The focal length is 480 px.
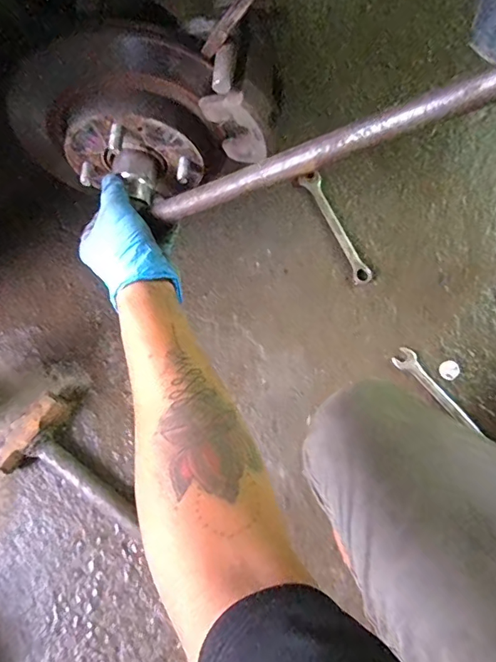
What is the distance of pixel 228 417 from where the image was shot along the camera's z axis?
0.327 m

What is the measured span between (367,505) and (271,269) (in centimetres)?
45.0

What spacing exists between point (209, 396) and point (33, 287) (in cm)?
58.6

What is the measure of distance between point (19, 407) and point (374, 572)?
22.05 inches

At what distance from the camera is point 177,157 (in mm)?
452

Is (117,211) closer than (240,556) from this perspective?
No

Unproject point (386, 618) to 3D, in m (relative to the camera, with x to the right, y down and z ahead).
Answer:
(0.117, 0.244, 0.424)

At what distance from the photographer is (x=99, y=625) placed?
66.1 centimetres

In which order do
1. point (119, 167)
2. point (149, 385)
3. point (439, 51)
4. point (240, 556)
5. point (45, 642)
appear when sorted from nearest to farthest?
point (240, 556) < point (149, 385) < point (119, 167) < point (439, 51) < point (45, 642)

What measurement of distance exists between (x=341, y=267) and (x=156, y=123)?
462mm

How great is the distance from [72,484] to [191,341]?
0.439 m

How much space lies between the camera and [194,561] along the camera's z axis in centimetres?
26.5

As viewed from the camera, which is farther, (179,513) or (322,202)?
(322,202)

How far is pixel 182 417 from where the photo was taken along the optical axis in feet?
1.020

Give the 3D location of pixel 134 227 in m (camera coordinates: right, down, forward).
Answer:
(-0.094, -0.087, 0.390)

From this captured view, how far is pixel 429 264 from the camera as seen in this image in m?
0.802

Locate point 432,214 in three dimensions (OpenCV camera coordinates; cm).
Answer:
(31.6, -20.1, 82.8)

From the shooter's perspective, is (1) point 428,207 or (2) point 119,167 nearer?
(2) point 119,167

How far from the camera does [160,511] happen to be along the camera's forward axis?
0.287 metres

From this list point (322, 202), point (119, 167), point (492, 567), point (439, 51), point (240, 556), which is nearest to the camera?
point (240, 556)

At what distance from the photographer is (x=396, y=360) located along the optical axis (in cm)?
75.8

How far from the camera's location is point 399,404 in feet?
1.548
